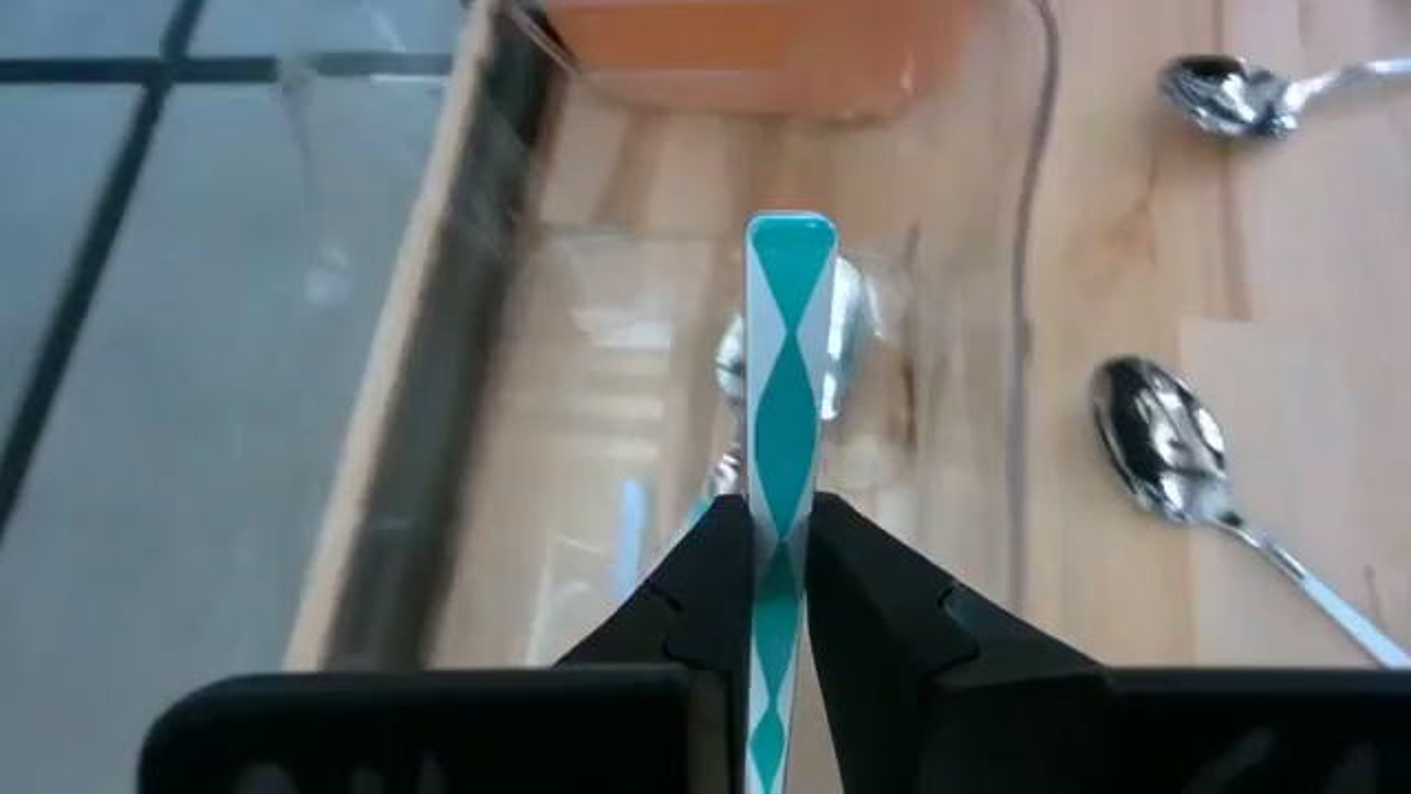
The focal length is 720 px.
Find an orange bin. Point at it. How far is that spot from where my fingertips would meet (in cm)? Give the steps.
Where the fingertips would meet: at (778, 529), depth ~ 11.0 cm
Orange bin: at (750, 47), depth ~ 22.3 cm
Ahead = object depth - fingertip depth = 22.3 - 11.0 = 11.3 cm
Right of the fingertips ~ 0.2 cm
Down from the fingertips ~ -13.1 cm
Distance = sqrt(ahead**2 + right**2 + down**2) = sqrt(11.3**2 + 0.2**2 + (-13.1)**2) = 17.3 cm
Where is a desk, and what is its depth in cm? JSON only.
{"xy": [1301, 398], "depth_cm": 20.8}
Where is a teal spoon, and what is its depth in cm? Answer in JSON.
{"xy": [788, 420], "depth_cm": 9.7}
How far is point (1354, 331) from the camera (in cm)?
21.1
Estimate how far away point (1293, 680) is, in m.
0.036
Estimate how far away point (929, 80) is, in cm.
24.7
